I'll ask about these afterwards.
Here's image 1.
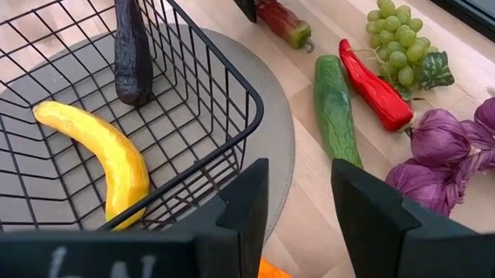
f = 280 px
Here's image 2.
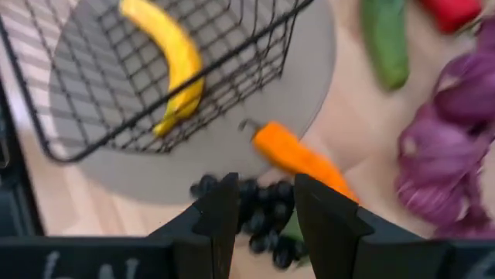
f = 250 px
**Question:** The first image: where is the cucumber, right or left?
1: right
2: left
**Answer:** 1

